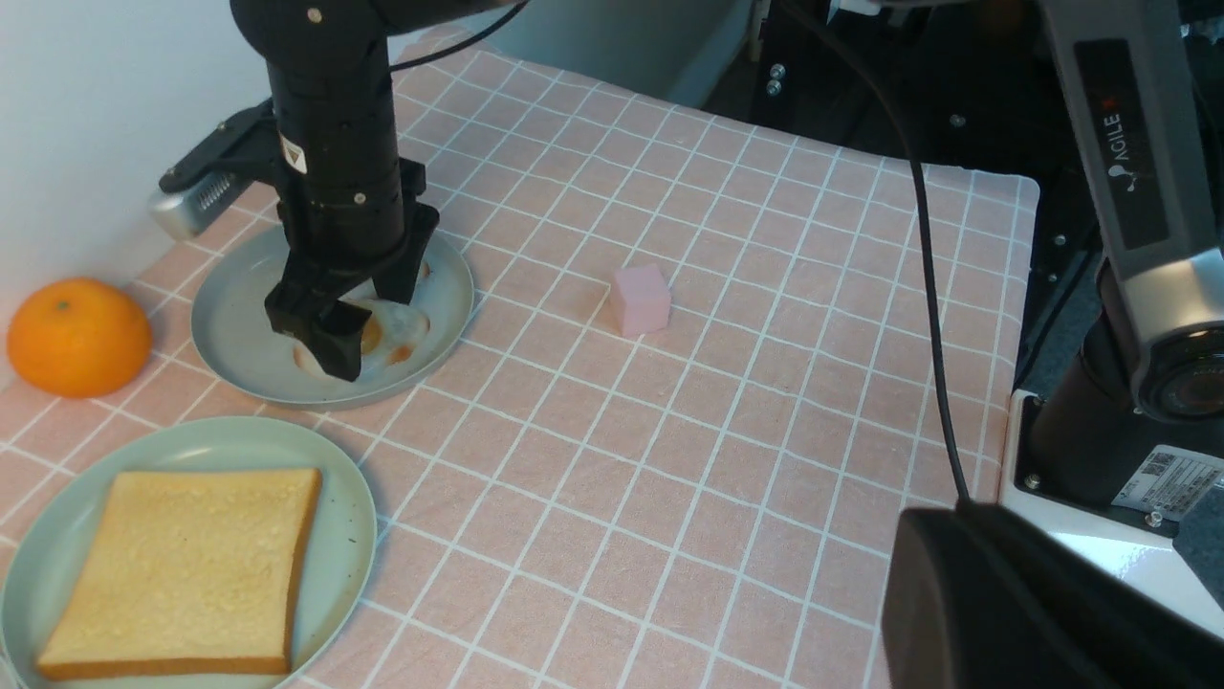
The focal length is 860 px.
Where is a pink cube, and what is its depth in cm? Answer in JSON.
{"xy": [639, 285], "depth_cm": 63.8}
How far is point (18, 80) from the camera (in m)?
0.513
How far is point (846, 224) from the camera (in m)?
0.765
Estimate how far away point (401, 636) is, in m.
0.475
